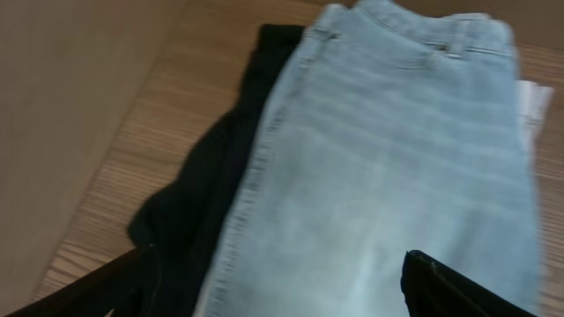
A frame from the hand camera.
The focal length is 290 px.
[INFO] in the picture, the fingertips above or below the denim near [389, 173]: below
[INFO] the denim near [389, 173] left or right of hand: right
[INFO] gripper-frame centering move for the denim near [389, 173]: right by 8.4cm; down by 3.6cm
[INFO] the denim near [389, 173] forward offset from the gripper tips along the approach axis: 12.7cm
